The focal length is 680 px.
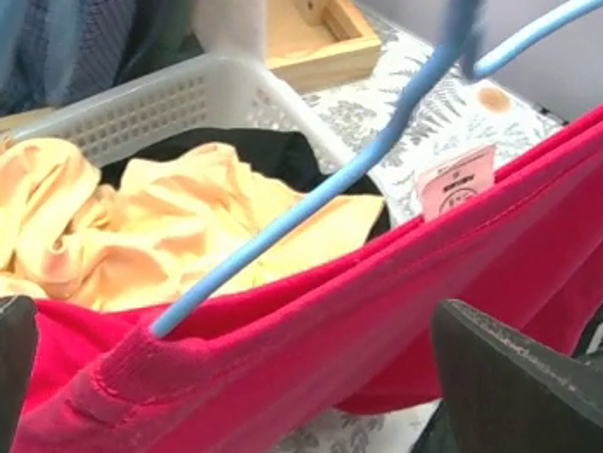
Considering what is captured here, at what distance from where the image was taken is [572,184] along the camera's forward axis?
216 millimetres

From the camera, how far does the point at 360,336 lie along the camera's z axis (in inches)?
7.80

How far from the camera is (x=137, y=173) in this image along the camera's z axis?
0.503m

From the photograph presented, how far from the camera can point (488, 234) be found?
0.203 meters

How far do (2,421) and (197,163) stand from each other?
40.3 centimetres

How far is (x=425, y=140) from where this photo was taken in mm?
769

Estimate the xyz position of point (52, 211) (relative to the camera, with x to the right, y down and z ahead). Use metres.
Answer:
(-0.183, -0.011, 0.483)

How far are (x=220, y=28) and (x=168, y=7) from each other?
0.059 meters

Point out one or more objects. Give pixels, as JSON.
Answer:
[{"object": "blue wire hanger", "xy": [301, 211]}]

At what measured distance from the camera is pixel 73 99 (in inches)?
23.76

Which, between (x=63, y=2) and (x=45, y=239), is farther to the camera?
(x=63, y=2)

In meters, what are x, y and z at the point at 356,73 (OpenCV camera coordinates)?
(0.062, -0.176, 0.789)

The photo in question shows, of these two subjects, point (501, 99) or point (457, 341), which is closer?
point (457, 341)

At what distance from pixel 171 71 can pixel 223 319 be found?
48.4 cm

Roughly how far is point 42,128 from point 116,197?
0.098 m

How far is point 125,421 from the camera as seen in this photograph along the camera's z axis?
0.144m

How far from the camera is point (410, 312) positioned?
212mm

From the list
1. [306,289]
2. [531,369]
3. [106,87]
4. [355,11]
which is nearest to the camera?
[531,369]
